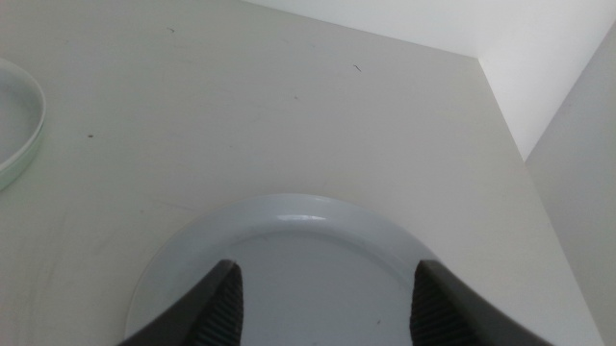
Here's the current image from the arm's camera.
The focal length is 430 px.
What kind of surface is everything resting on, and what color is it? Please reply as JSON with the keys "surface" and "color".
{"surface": "flat tabletop", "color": "greyish beige"}
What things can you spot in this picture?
I can see a large pale round dish, part of a smaller pale green dish at the left edge, and two dark gripper fingers.
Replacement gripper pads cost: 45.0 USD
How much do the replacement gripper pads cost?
The replacement gripper pads cost 45.0 USD.
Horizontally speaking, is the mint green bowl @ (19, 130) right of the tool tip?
no
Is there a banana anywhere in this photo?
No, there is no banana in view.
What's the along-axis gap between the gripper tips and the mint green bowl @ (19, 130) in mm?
approx. 210 mm
